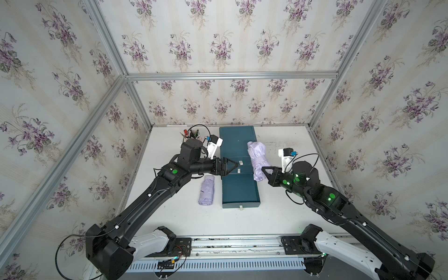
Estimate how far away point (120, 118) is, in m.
0.947
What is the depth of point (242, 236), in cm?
77.5
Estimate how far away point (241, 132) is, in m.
0.891
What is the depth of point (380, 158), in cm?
76.9
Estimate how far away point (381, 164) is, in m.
0.765
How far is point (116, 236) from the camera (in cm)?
39.0
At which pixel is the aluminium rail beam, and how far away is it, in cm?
(254, 247), 76.1 cm
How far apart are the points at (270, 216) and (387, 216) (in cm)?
48.4
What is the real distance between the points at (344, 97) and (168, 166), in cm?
101.8
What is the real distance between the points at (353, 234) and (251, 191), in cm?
50.1
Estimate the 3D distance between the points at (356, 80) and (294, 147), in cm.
47.9
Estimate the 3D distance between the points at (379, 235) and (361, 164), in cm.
54.7
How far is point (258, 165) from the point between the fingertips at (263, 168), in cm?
2.3
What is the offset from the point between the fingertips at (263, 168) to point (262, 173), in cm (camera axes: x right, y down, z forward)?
-0.8, 1.9, -2.1
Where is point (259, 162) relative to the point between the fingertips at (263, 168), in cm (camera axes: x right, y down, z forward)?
-1.5, -2.6, 0.0
